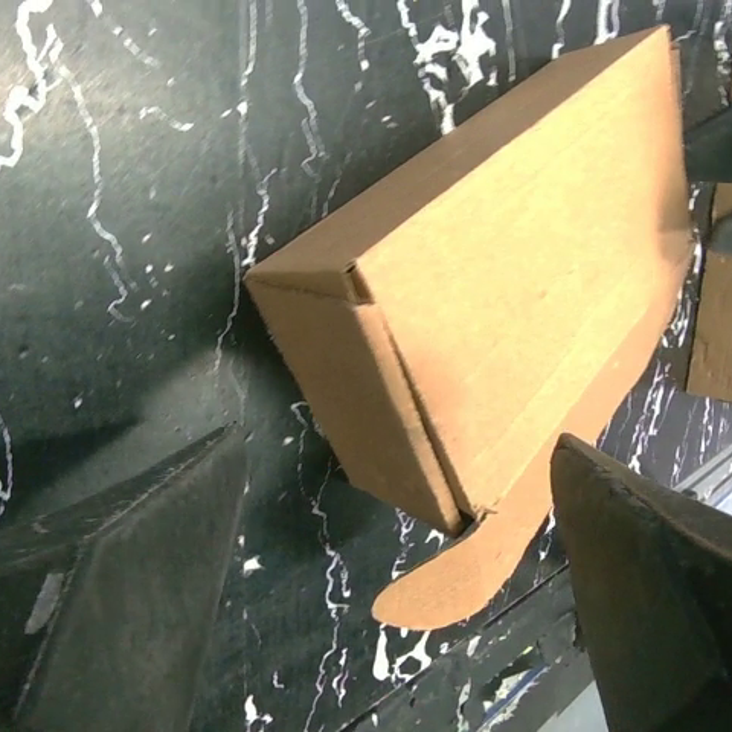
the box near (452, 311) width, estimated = 10.1 cm.
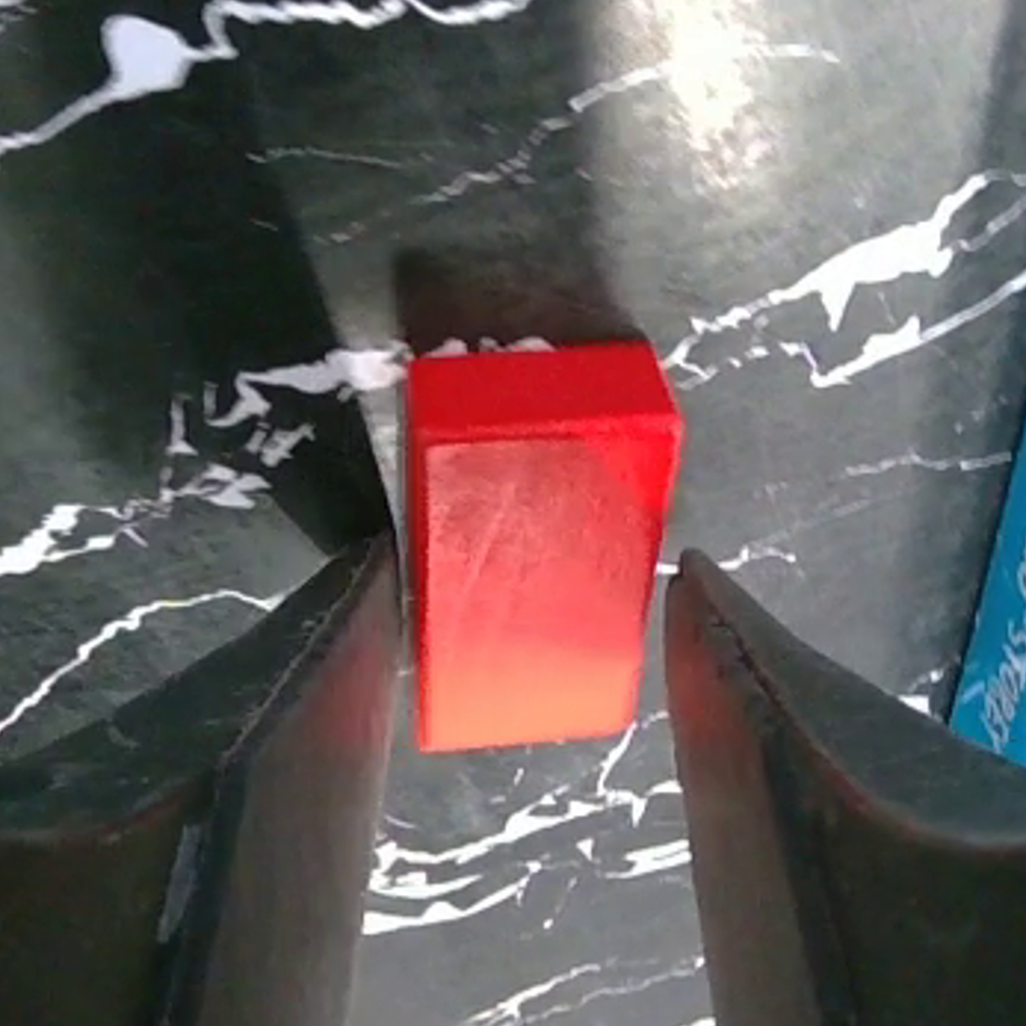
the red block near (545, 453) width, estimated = 2.8 cm.
